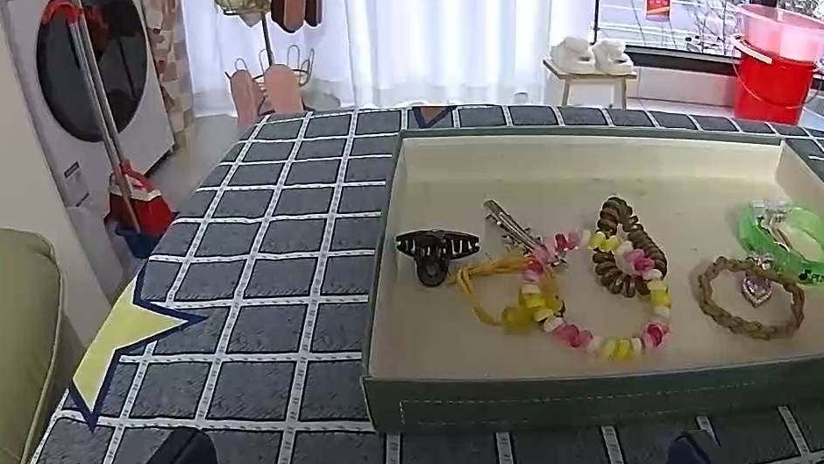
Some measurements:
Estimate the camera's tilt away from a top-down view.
Approx. 55 degrees.
